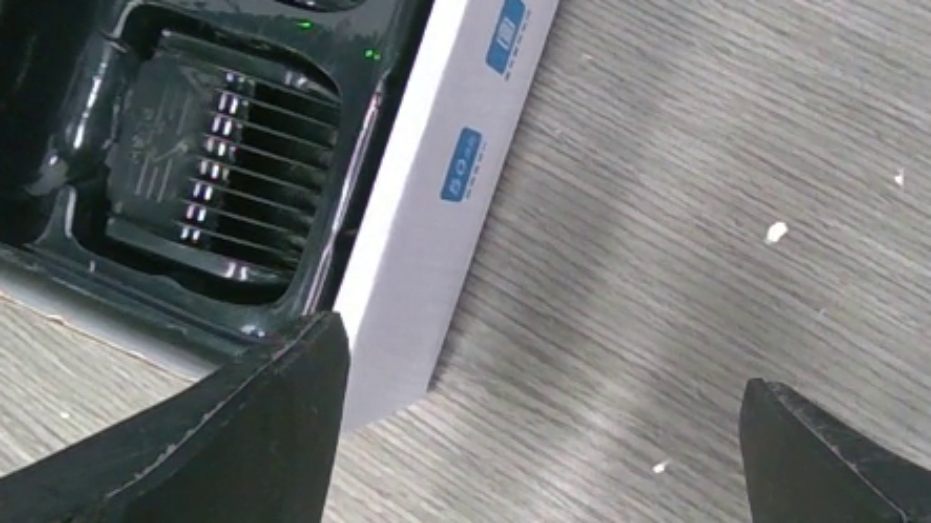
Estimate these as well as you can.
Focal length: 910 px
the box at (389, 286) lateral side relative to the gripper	Left
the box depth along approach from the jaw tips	32 mm
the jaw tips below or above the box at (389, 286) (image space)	Below
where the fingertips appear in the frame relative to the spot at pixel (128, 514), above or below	Above
